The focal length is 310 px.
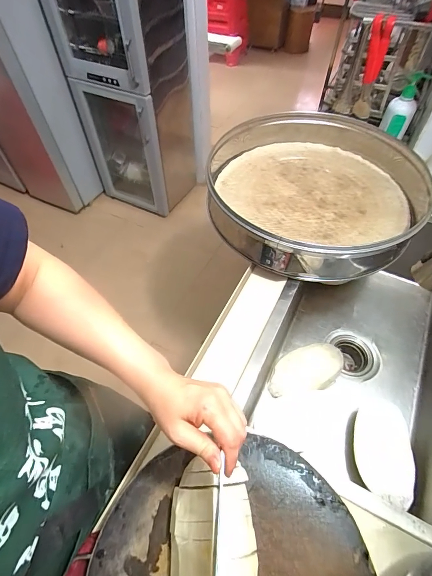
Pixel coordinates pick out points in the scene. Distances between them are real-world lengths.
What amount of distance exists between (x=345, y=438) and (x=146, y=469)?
0.44 m

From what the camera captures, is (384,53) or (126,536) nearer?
(126,536)

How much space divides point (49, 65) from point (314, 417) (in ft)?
5.88

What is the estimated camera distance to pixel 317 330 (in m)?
0.82

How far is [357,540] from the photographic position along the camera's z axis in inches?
15.34

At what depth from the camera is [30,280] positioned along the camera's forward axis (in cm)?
34.0

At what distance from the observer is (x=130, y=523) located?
40.5 centimetres

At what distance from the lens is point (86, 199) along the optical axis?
1.94 metres

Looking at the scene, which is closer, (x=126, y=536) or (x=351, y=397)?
(x=126, y=536)

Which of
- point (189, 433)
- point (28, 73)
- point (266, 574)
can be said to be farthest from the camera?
point (28, 73)

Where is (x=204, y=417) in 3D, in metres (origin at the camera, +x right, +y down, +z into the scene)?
(-0.011, 0.129, 0.312)

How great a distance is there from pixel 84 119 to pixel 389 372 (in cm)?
177.5

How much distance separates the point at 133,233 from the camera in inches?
74.85

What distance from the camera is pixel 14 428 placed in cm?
23.9

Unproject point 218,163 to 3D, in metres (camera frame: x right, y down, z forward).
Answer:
(0.008, -0.347, 0.863)

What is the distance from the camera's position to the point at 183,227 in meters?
1.80

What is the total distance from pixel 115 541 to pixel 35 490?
18.6cm

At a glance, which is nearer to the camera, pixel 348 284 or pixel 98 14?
pixel 348 284

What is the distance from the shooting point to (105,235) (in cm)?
191.8

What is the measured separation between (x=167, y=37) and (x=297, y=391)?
2.46 metres

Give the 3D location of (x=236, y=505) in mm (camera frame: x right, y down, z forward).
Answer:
(25, 267, 387)

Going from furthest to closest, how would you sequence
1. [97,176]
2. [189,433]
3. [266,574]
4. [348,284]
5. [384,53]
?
[97,176] > [348,284] > [384,53] > [266,574] > [189,433]

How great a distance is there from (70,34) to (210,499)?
1875 mm
